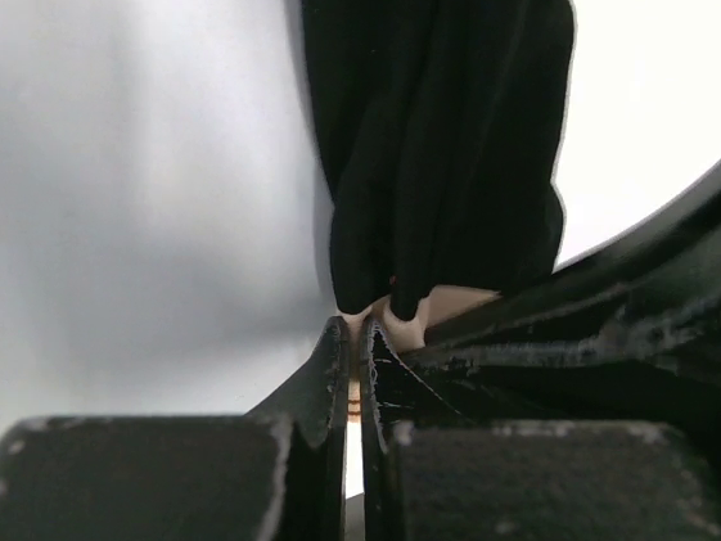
Relative to the camera, is point <43, 58> nearer than the black underwear at pixel <435, 150>? Return a boolean.
Answer: true
How far apart, point to point, are point <260, 13> and the black underwear at pixel <435, 150>, in mm?
Answer: about 60 millimeters
How far into the scene is point <292, 262>, counting from the camera, in mm?
Answer: about 143 millimeters
Report the depth value at point <366, 225>. Report lengths in mm.
Answer: about 144 millimeters
In this picture, how far from the camera is point <260, 13>, in mm?
Answer: about 131 millimeters
Is point <174, 228> at less than 300 millimeters from the camera? Return a boolean.
Answer: true
Tell me how far into the scene point <627, 5> sits, measured from the camera. Report lengths in mm.
Answer: about 221 millimeters
Please tell me the depth of point <688, 18> as seen from the camera. Report lengths in mm.
Answer: about 250 millimeters
